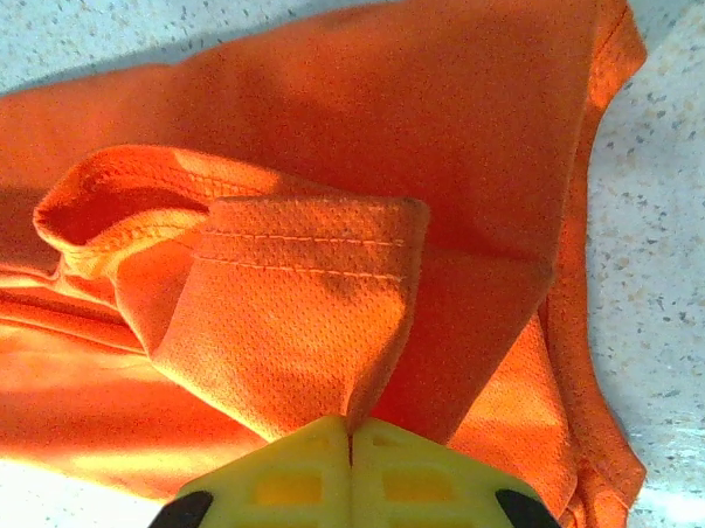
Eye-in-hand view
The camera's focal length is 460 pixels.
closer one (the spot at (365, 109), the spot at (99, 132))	The spot at (365, 109)
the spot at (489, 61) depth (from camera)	6.0 inches
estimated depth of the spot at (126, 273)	6.2 inches
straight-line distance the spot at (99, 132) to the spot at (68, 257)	3.9 inches
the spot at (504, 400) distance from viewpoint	6.3 inches
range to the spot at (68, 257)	5.7 inches
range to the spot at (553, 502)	6.1 inches
